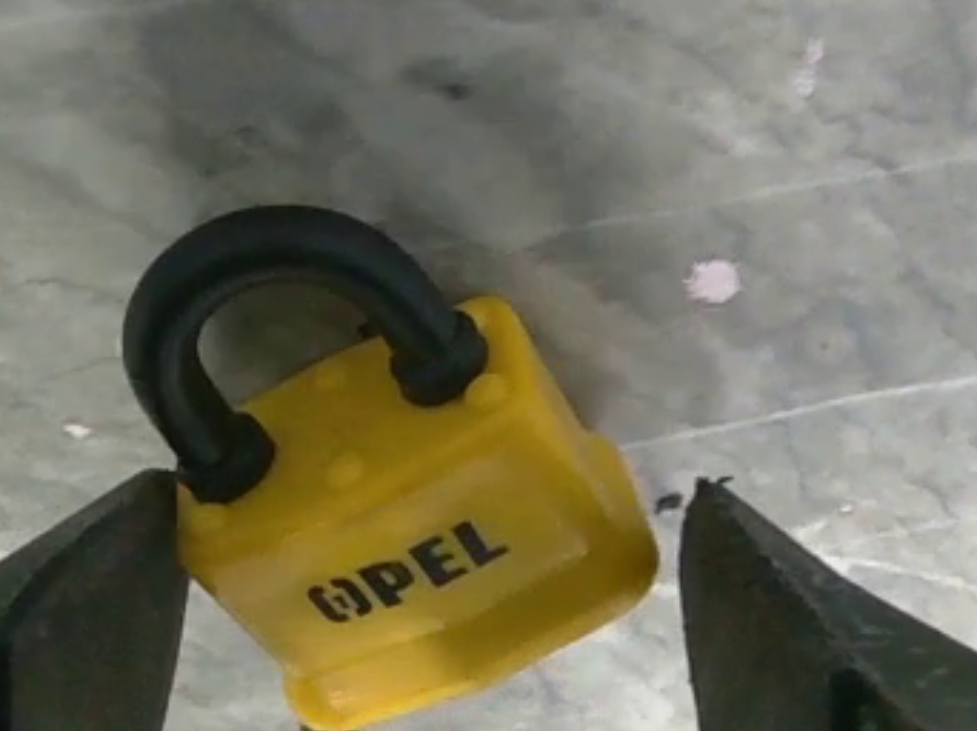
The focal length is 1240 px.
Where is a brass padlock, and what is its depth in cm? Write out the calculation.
Pixel: (415, 538)
Opposite edges: (196, 578), (539, 357)
Size in pixels = sqrt((539 - 196)**2 + (578 - 357)**2) = 408 px
Physical size ~ 4.4 cm
Depth = focal length * physical size / size in pixels = 1240 * 4.4 / 408 = 13.4 cm
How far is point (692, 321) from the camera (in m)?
0.15
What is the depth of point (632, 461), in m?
0.17
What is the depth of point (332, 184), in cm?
13.0
